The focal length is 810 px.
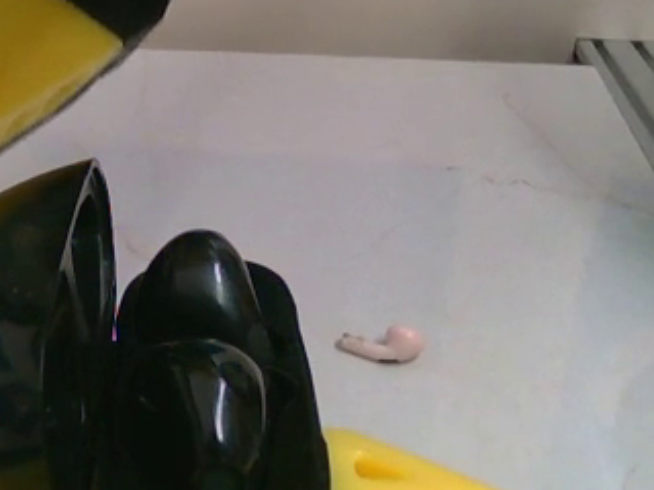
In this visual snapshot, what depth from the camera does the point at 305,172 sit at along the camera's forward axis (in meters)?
0.464

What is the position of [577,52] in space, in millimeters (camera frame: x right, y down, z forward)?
(199, -156, 668)

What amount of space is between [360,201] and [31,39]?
32.5 cm

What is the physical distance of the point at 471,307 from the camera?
14.38 inches

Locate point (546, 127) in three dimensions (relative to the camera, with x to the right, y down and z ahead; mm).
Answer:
(136, -75, 524)

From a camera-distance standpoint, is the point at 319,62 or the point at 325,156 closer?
the point at 325,156

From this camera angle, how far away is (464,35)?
67.4 centimetres

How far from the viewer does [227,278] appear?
0.286 feet

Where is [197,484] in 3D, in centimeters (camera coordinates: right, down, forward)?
(-1.1, 2.0, 6.8)

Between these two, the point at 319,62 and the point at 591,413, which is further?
the point at 319,62

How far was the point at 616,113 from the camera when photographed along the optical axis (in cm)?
54.8

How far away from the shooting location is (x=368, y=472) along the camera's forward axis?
84 millimetres

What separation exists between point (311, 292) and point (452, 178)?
0.137 m

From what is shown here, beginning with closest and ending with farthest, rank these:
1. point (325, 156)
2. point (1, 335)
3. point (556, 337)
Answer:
point (1, 335)
point (556, 337)
point (325, 156)

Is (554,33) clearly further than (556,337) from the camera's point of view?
Yes

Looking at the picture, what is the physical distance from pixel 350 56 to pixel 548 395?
0.428m

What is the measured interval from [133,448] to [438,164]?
41.9 centimetres

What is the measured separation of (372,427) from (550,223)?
0.579ft

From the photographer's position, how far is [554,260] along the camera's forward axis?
0.399 metres

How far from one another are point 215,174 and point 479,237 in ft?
0.492

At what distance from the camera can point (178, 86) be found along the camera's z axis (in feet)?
1.876

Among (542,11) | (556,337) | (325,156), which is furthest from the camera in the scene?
(542,11)

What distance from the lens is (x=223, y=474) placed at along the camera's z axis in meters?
0.068
